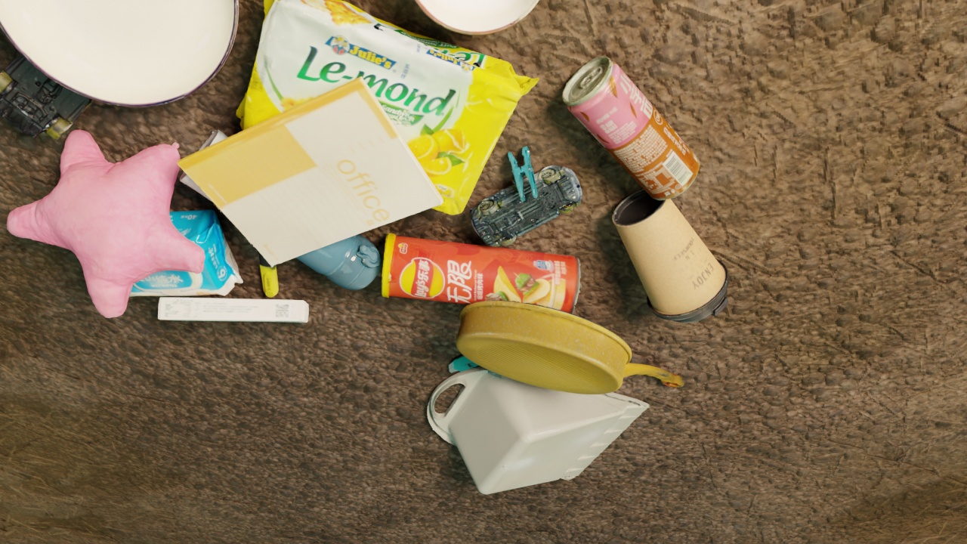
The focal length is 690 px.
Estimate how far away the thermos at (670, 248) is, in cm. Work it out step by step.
Edge pixels: (638, 191), (696, 322)
Physical size across the line of sight ≈ 15.3 cm
Size in the image = √((696 − 638)² + (322 − 191)²) = 143 px
Depth = focal length × physical size ÷ size in the image = 690 × 15.3 ÷ 143 = 73.8 cm
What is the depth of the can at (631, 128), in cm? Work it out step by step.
Edge pixels: (577, 71), (688, 188)
Physical size across the line of sight ≈ 15.1 cm
Size in the image = √((688 − 577)² + (188 − 71)²) = 161 px
Depth = focal length × physical size ÷ size in the image = 690 × 15.1 ÷ 161 = 64.7 cm
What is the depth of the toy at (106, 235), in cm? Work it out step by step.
Edge pixels: (8, 231), (178, 231)
Physical size across the line of sight ≈ 17.1 cm
Size in the image = 178 − 8 = 170 px
Depth = focal length × physical size ÷ size in the image = 690 × 17.1 ÷ 170 = 69.4 cm
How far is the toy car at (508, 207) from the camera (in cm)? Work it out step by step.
Edge pixels: (476, 232), (578, 179)
Physical size across the line of sight ≈ 12.1 cm
Size in the image = √((578 − 476)² + (232 − 179)²) = 115 px
Depth = focal length × physical size ÷ size in the image = 690 × 12.1 ÷ 115 = 72.6 cm
